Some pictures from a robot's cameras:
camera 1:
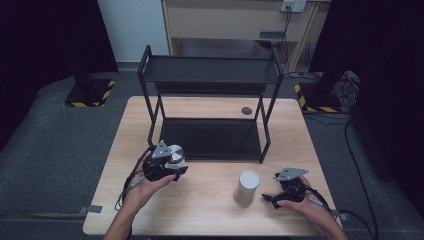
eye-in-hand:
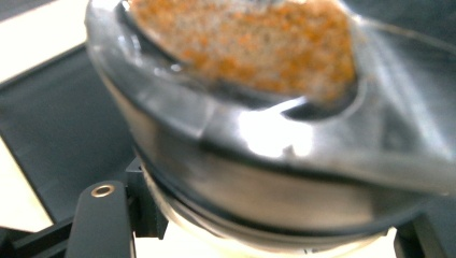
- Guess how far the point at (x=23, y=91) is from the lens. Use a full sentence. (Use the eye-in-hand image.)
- From where the picture was taken, the point at (x=23, y=91) is about 24.6 cm away.
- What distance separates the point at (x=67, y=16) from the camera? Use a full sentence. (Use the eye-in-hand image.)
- Looking through the camera, the point at (x=67, y=16) is about 31.7 cm away.
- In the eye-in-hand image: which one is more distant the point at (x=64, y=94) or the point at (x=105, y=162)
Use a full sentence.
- Depth comparison of the point at (x=64, y=94) and the point at (x=105, y=162): the farther is the point at (x=64, y=94).
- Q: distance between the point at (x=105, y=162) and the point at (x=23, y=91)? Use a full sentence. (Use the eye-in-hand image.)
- The straight-line distance between the point at (x=105, y=162) and the point at (x=23, y=91) is 13.7 cm.
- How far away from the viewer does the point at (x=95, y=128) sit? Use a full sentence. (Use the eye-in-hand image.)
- The distance from the camera to the point at (x=95, y=128) is 22.3 cm.
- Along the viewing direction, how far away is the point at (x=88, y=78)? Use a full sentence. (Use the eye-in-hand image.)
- The distance from the camera to the point at (x=88, y=78) is 25.9 cm.
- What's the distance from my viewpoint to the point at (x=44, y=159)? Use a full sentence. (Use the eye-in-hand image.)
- From where the picture was taken, the point at (x=44, y=159) is about 20.5 cm away.
